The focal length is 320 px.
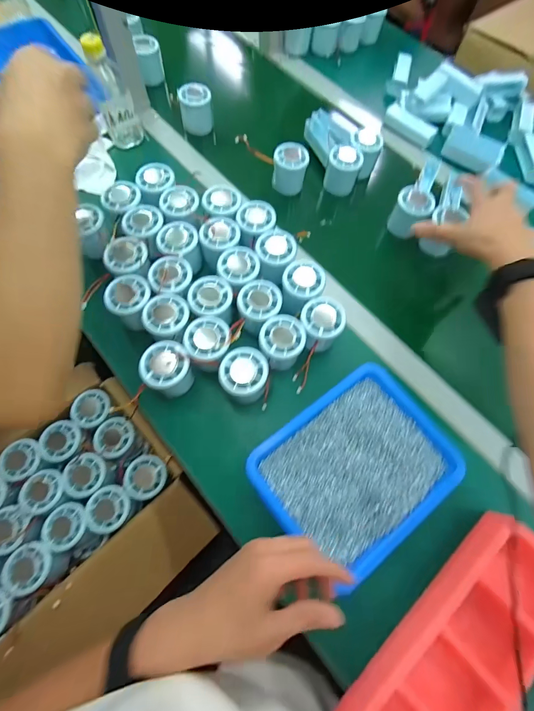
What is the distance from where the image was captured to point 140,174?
0.488 m

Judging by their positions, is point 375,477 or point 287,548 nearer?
point 287,548

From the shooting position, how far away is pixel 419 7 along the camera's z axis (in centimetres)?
79.7

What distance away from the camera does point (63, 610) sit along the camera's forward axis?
0.400m

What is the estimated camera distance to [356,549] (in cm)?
35.8

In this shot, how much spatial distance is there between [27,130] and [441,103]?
2.479ft

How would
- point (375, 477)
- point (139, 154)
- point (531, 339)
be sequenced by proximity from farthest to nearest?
point (139, 154) > point (375, 477) > point (531, 339)

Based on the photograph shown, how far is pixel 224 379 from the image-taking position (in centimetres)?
38.0

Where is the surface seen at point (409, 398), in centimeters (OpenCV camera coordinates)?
(18.4, 5.6, 41.4)

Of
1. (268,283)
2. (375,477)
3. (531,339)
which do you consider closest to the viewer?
(531,339)

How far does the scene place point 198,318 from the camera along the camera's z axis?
404 millimetres

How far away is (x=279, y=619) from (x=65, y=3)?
1.260 metres

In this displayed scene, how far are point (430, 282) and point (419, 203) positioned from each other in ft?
0.508

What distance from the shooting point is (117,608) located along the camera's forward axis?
415 millimetres

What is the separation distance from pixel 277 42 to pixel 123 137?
417mm

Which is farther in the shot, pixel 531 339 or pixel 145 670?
pixel 531 339

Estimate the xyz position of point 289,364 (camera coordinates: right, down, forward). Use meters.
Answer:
(0.031, 0.012, 0.439)

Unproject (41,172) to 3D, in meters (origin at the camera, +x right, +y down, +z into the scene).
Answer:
(-0.171, -0.139, 0.243)

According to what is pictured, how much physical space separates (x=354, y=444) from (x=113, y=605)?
374mm

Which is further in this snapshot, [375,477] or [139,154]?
[139,154]

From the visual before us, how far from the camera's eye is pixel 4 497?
1.460 feet

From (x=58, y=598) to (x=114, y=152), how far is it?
686 mm

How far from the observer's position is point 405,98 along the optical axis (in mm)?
621
